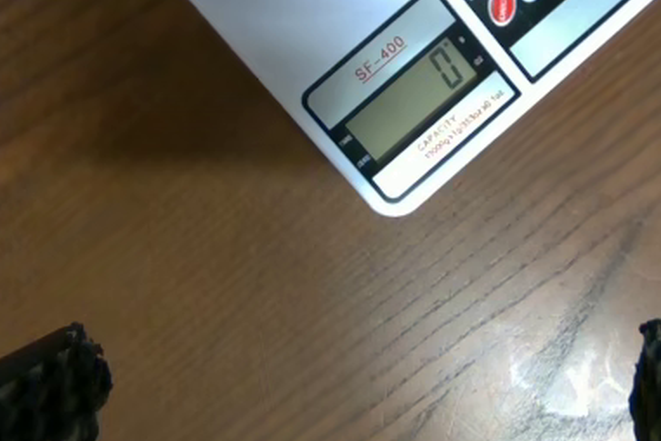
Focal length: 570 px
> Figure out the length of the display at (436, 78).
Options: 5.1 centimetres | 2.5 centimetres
5.1 centimetres
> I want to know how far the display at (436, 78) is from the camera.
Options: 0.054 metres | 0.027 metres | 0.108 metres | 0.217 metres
0.217 metres
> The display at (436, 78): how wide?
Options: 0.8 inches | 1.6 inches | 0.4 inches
0.8 inches
